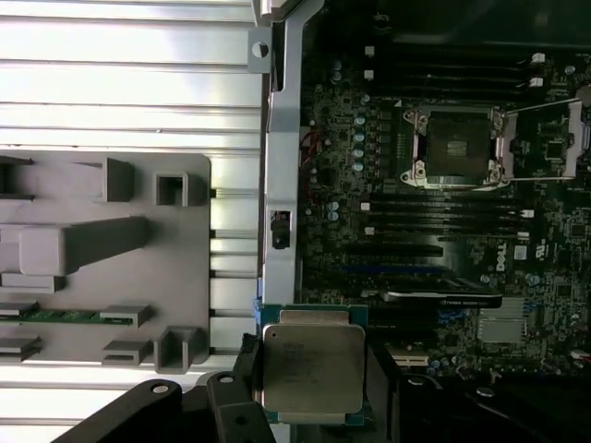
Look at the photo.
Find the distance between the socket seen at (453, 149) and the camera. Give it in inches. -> 13.1
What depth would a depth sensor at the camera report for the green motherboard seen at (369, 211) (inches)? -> 13.2
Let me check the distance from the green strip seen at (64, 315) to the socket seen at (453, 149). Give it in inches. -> 15.7
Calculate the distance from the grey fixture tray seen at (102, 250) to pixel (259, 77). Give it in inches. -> 8.2
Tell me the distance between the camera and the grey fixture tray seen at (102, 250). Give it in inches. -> 10.6
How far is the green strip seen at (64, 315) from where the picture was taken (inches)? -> 13.6
